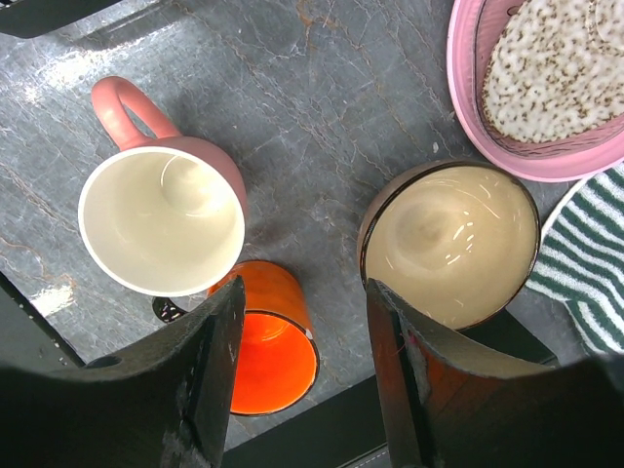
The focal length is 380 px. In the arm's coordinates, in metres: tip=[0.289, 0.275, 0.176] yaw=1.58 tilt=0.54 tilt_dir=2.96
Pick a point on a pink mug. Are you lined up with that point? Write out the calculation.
Pink mug: at (163, 205)
Spot straight below the gripper: (282, 194)
Offset right in the picture ~ -0.090 m
Offset up in the picture ~ -0.003 m
Picture right, in the arm's axes = (cos(yaw), sin(yaw)) = (cos(1.58), sin(1.58)) = (-0.009, 1.000)
Picture up, in the arm's axes = (-sin(yaw), cos(yaw)) = (-1.000, -0.009)
Move = offset right * picture right + offset up * picture up = -0.090 * (-0.009, 1.000) + (-0.003) * (-1.000, -0.009) = (0.004, -0.090) m
Target = tip + move = (0.289, 0.275) + (0.004, -0.090) = (0.293, 0.185) m
Distance to move = sqrt(0.004**2 + (-0.090)**2) = 0.090 m
Lined up (within 0.02 m)? 0.090 >= 0.02, so no
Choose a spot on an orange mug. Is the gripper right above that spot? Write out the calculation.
Orange mug: at (278, 358)
Spot straight below the gripper: (282, 194)
Offset right in the picture ~ -0.009 m
Offset up in the picture ~ -0.127 m
Picture right, in the arm's axes = (cos(yaw), sin(yaw)) = (cos(1.58), sin(1.58)) = (-0.009, 1.000)
Picture up, in the arm's axes = (-sin(yaw), cos(yaw)) = (-1.000, -0.009)
Move = offset right * picture right + offset up * picture up = -0.009 * (-0.009, 1.000) + (-0.127) * (-1.000, -0.009) = (0.127, -0.008) m
Target = tip + move = (0.289, 0.275) + (0.127, -0.008) = (0.416, 0.267) m
Distance to move = sqrt(0.127**2 + (-0.008)**2) = 0.127 m
Lined up (within 0.02 m)? 0.127 >= 0.02, so no
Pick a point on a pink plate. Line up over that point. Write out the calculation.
Pink plate: at (572, 158)
Spot straight below the gripper: (282, 194)
Offset right in the picture ~ 0.221 m
Offset up in the picture ~ 0.029 m
Picture right, in the arm's axes = (cos(yaw), sin(yaw)) = (cos(1.58), sin(1.58)) = (-0.009, 1.000)
Picture up, in the arm's axes = (-sin(yaw), cos(yaw)) = (-1.000, -0.009)
Move = offset right * picture right + offset up * picture up = 0.221 * (-0.009, 1.000) + 0.029 * (-1.000, -0.009) = (-0.031, 0.221) m
Target = tip + move = (0.289, 0.275) + (-0.031, 0.221) = (0.258, 0.496) m
Distance to move = sqrt((-0.031)**2 + 0.221**2) = 0.223 m
Lined up before moving (within 0.02 m)? 0.223 >= 0.02, so no
